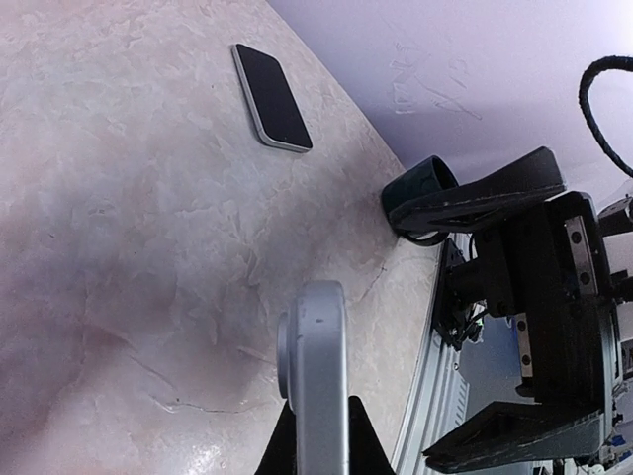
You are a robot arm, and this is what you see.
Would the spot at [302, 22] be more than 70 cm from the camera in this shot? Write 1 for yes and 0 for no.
0
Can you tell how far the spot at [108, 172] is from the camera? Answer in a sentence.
The spot at [108, 172] sits about 19.9 cm away.
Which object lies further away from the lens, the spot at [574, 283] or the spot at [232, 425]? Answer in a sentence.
The more distant is the spot at [232, 425].
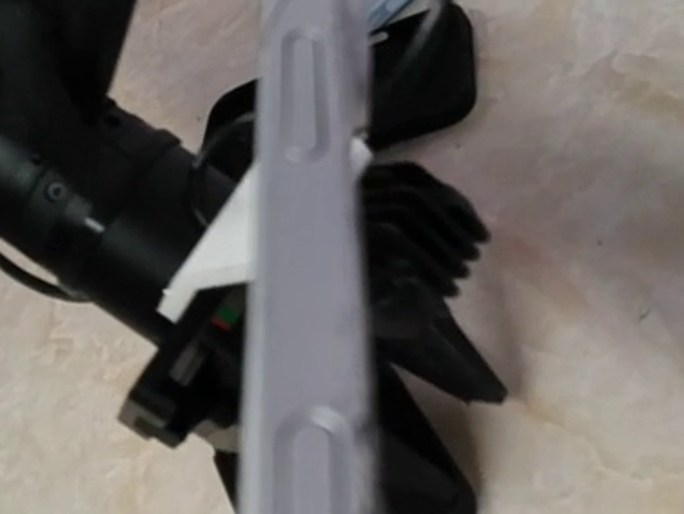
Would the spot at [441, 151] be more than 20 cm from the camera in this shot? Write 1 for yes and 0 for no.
1
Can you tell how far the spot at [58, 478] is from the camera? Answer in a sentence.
The spot at [58, 478] sits about 40.2 cm away.
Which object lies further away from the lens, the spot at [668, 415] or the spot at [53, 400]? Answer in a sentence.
The more distant is the spot at [53, 400].
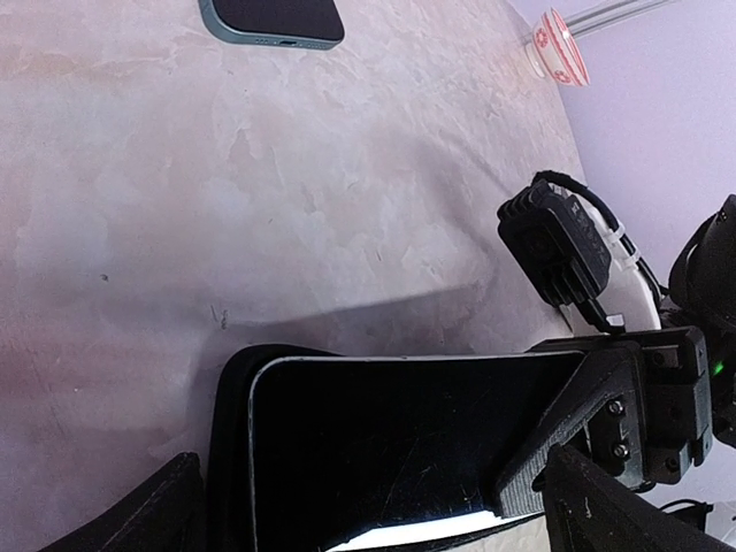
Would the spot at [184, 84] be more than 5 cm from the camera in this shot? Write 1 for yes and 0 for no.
1
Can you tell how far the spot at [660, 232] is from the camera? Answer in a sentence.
The spot at [660, 232] sits about 50.9 cm away.
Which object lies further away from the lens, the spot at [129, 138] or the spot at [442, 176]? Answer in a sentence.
The more distant is the spot at [442, 176].
